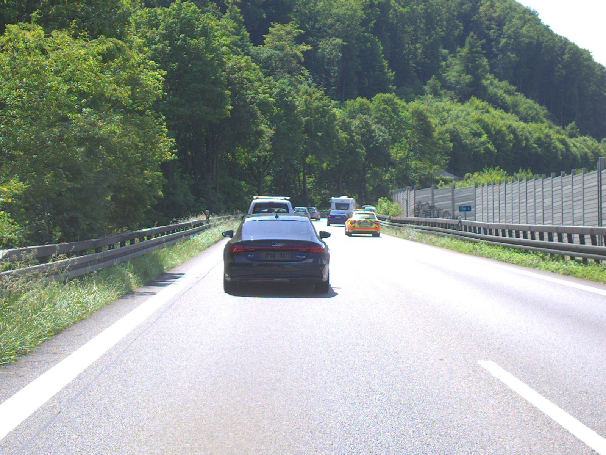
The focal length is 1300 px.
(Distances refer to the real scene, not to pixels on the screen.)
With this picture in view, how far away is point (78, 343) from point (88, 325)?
206cm

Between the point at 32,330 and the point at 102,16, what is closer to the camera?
the point at 32,330

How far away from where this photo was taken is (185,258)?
32.5m

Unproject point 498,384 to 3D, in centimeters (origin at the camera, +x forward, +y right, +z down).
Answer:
(1142, 171, 137)

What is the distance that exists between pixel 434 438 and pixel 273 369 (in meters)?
3.73

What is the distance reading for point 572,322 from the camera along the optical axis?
17763mm

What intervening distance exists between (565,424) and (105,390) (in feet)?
12.5

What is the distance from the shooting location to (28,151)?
935 inches

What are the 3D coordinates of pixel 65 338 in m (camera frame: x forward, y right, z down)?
(14.82, -2.72, 1.26)

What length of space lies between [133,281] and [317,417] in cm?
1337

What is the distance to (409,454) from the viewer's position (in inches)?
321

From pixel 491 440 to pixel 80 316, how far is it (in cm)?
896

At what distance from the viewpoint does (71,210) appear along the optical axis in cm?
2835

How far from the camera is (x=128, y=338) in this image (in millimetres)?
14914

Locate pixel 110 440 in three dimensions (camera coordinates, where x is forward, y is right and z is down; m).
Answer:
(8.47, -1.26, 1.38)

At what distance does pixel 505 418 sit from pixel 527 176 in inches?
2373

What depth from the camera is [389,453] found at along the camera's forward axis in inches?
322

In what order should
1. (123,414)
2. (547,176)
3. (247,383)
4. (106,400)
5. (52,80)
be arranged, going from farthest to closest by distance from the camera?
(547,176), (52,80), (247,383), (106,400), (123,414)

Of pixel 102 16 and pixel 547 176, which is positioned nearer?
pixel 102 16

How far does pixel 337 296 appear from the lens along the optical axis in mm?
22368

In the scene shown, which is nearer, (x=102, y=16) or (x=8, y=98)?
(x=8, y=98)

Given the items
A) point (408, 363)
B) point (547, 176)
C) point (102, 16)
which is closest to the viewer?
point (408, 363)

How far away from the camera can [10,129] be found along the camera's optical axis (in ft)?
73.7
